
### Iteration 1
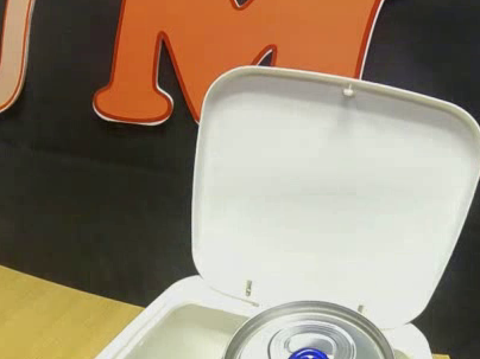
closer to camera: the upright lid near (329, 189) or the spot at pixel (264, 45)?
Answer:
the upright lid near (329, 189)

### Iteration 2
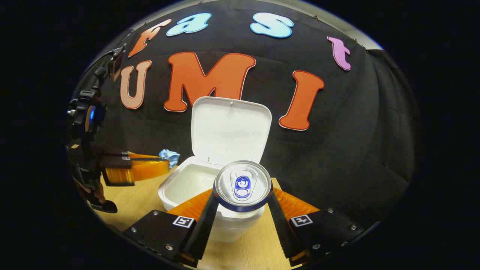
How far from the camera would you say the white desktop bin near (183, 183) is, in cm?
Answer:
25.3 centimeters
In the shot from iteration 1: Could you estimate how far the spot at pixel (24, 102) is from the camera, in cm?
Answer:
52.6 centimeters

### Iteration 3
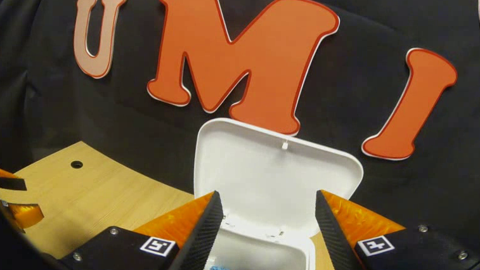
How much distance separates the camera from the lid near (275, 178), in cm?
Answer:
21.7 centimeters
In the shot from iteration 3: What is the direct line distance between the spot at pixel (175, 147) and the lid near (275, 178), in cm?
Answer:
36.8 centimeters
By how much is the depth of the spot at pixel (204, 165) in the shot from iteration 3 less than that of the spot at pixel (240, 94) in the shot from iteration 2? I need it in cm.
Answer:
18.3 centimeters
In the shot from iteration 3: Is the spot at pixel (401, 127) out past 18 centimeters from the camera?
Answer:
yes
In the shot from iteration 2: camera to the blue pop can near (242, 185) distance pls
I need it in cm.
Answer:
11.1 centimeters
